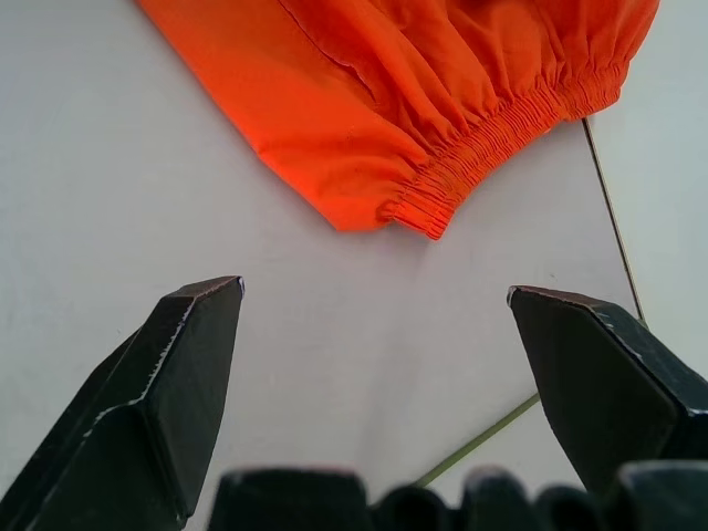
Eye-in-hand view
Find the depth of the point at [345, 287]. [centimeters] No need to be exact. 20 cm
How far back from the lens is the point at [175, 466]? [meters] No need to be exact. 0.06 m
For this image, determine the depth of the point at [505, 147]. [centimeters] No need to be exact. 22 cm
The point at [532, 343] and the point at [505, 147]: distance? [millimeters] 155 mm
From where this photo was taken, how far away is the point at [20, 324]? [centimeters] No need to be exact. 16 cm
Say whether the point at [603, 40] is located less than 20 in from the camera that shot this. Yes
